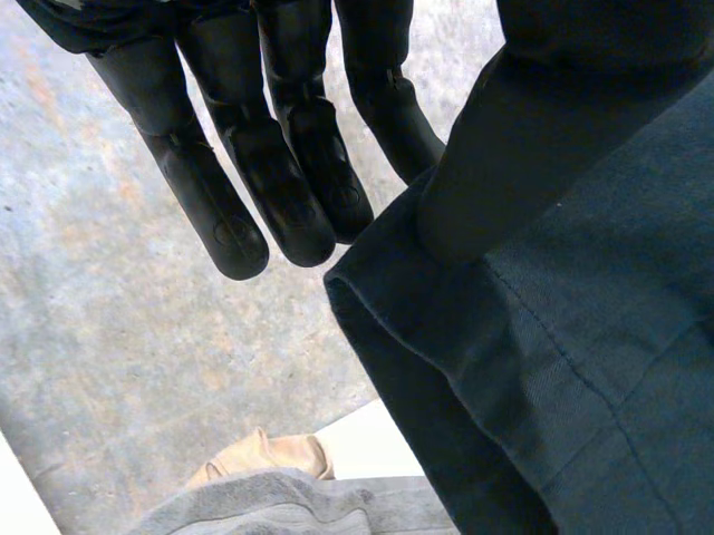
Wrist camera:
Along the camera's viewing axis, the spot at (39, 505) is 572 mm out.
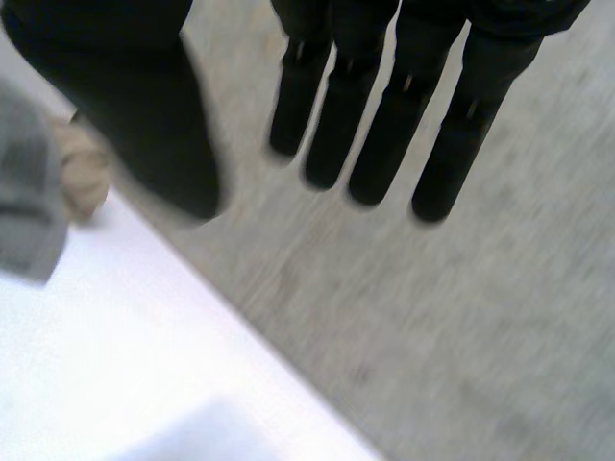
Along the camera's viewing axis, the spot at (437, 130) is 556 mm out.
